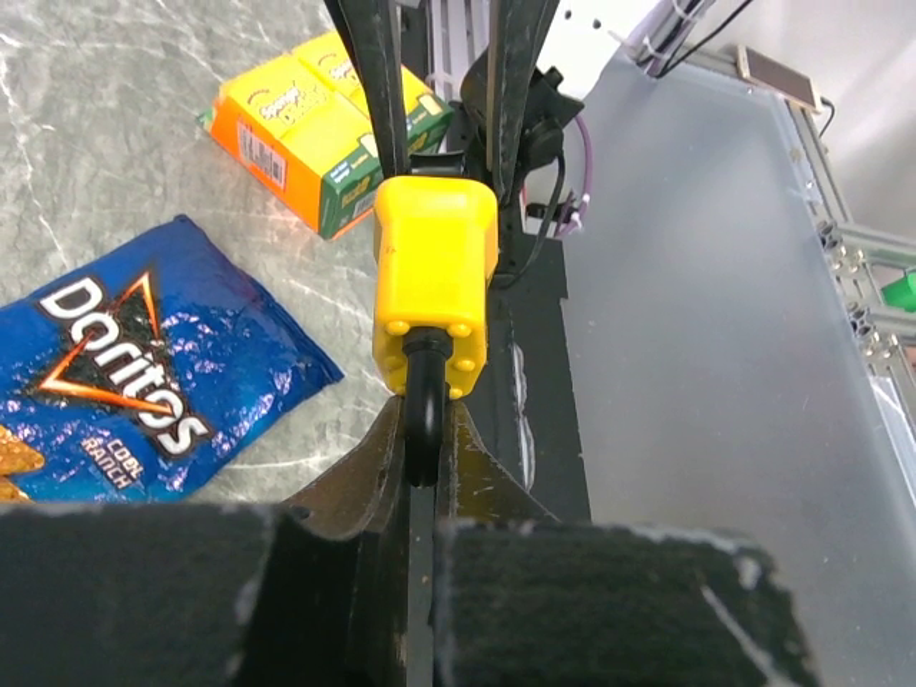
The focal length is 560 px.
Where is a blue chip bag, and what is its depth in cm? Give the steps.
Position in the image: (153, 361)
Edges: (82, 267), (198, 487)
Span in the image = sqrt((198 - 82)^2 + (487 - 267)^2) = 249 px
Real span: about 16.4 cm
Depth = focal length * real span / span in the image = 560 * 16.4 / 249 = 36.9 cm
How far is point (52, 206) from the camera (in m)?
0.41
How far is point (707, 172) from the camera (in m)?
0.68
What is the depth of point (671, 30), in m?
0.68
